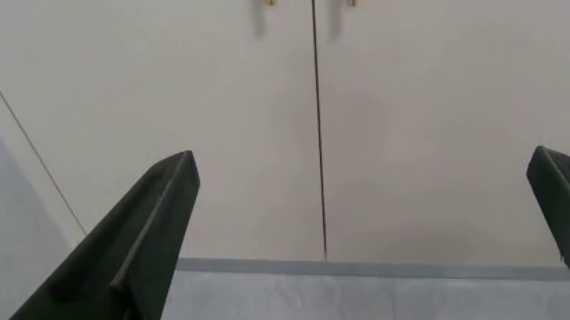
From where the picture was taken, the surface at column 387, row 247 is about 71.4 cm away.
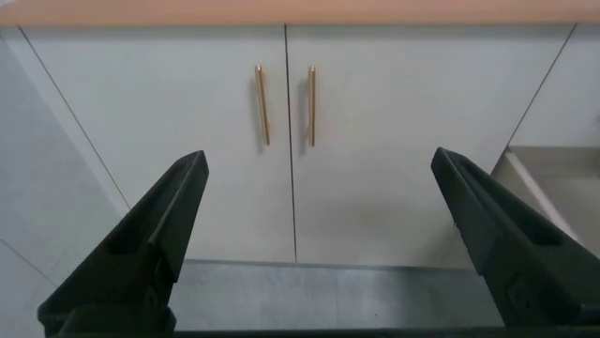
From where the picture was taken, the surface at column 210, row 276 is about 95.6 cm away.
